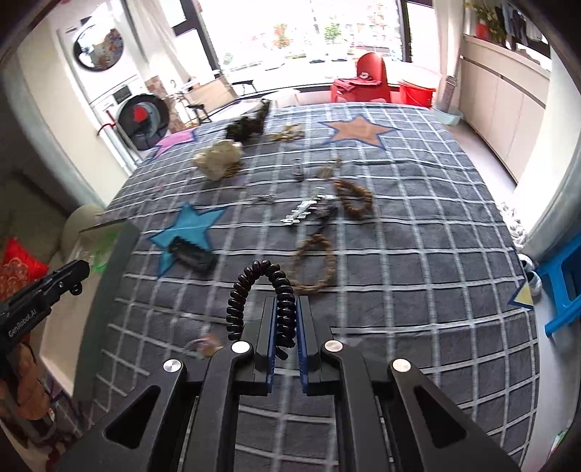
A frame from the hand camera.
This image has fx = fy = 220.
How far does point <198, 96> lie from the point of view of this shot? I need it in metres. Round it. 1.33
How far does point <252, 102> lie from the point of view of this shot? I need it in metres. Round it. 1.41
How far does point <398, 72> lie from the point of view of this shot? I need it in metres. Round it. 1.23
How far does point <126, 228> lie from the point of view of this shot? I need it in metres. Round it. 0.29
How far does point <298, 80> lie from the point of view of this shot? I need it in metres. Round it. 1.65
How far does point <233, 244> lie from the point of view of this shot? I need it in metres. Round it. 0.26
